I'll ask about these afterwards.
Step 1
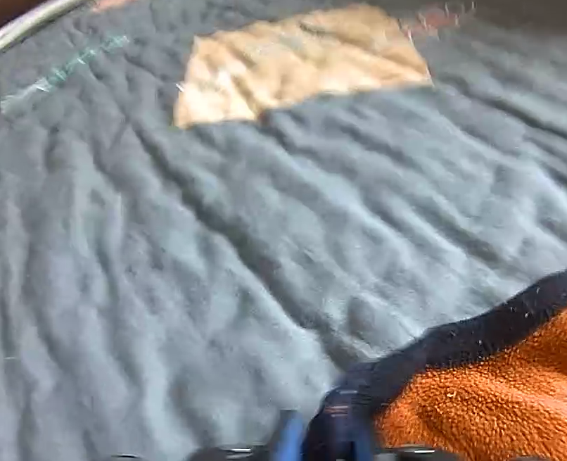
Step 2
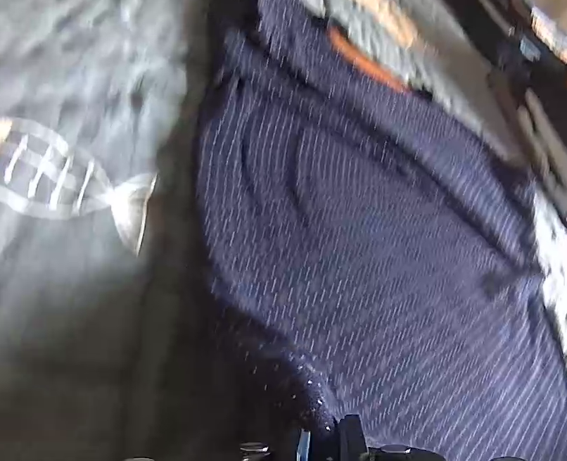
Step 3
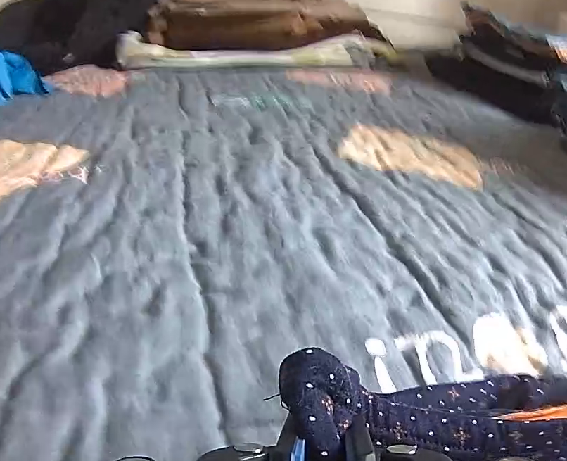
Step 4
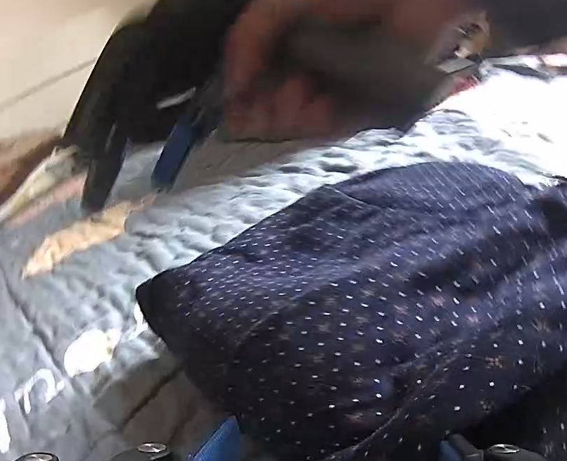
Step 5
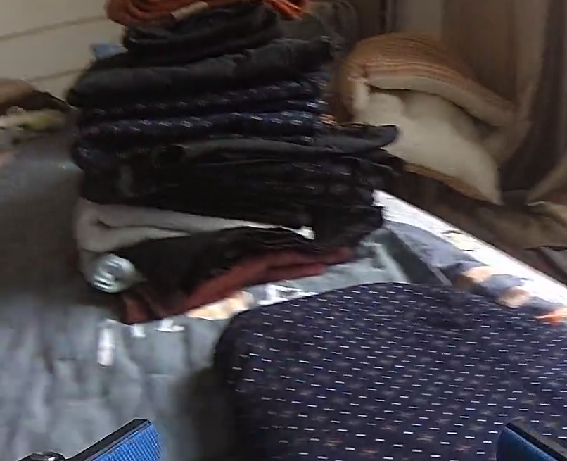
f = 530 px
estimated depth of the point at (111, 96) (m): 0.43
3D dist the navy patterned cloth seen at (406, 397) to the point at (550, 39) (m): 0.98
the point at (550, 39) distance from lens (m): 0.95
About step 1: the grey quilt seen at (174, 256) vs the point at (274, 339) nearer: point at (274, 339)
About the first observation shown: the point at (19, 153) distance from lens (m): 0.42
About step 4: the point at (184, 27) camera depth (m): 0.22
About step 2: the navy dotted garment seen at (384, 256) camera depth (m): 0.39
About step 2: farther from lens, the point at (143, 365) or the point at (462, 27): point at (462, 27)
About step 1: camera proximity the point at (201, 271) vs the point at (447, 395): point at (447, 395)
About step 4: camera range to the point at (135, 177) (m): 1.00
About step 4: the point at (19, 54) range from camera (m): 1.57
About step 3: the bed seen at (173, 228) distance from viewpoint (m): 0.43
